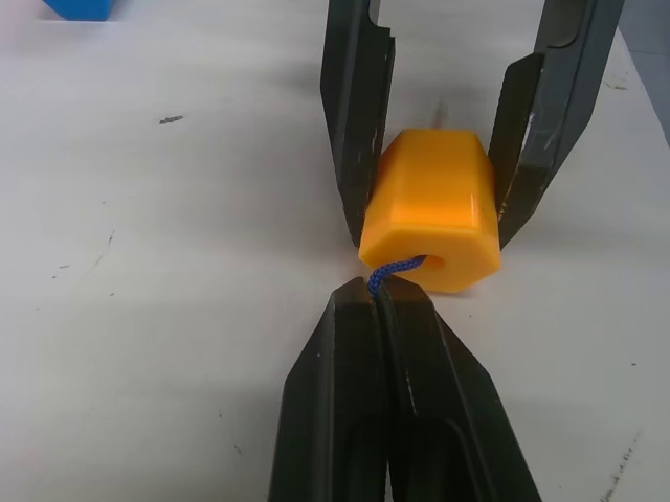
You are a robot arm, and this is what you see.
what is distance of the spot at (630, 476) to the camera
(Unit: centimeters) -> 8.6 cm
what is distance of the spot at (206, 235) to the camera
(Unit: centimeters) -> 11.4 cm
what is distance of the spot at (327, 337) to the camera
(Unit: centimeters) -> 7.1 cm
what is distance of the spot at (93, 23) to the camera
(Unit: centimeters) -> 16.7 cm
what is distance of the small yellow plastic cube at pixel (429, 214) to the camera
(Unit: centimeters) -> 8.5 cm
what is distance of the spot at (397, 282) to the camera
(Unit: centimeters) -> 9.0 cm
